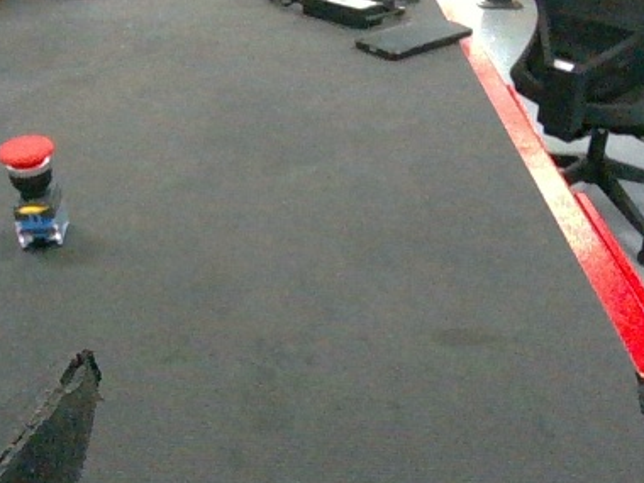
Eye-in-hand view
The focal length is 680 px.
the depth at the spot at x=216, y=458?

35.5cm.

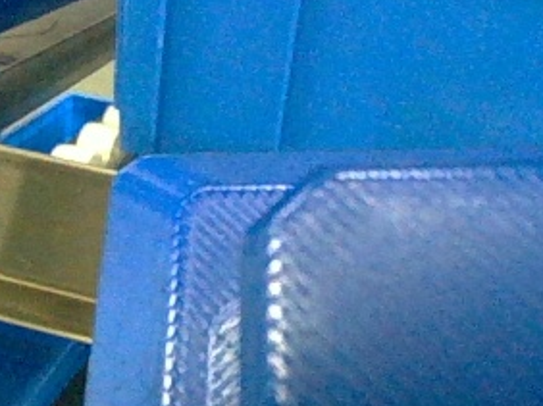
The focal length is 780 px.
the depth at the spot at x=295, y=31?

36.7cm.

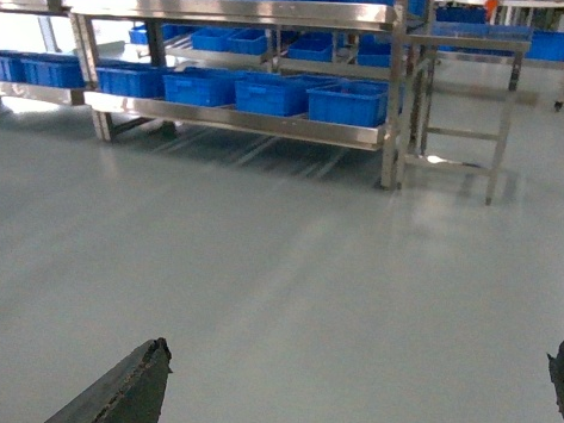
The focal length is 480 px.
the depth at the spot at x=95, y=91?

307.7cm.

